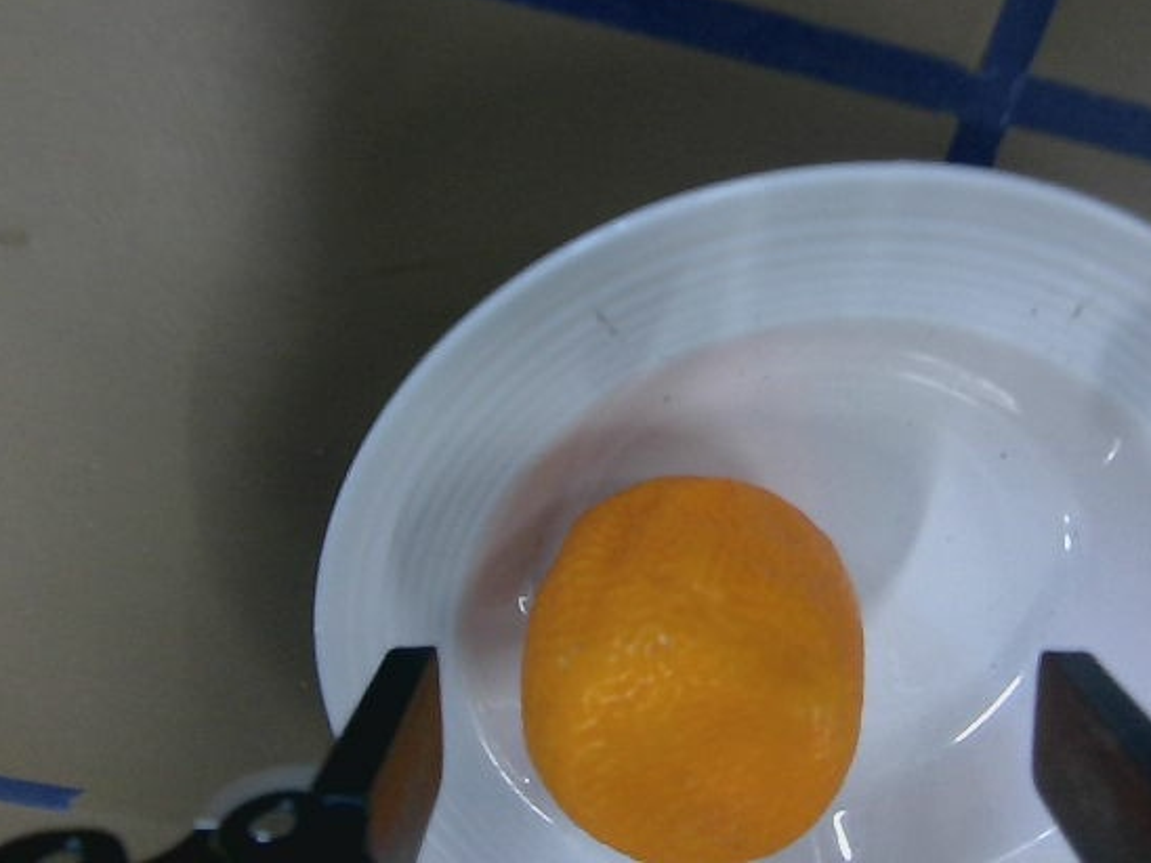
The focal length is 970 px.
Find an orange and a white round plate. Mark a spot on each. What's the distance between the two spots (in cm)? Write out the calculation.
Orange: at (694, 658), depth ≈ 17.8 cm
White round plate: at (1034, 416), depth ≈ 20.0 cm
Offset across the image ≈ 8.3 cm
Depth offset = 20.0 − 17.8 = 2.2 cm
Total distance = √(offset across the image² + depth offset²) = √(8.3² + 2.2²) = 8.6 cm
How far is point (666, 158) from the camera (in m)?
0.20
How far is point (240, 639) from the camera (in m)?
0.25
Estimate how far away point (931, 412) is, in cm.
20.5
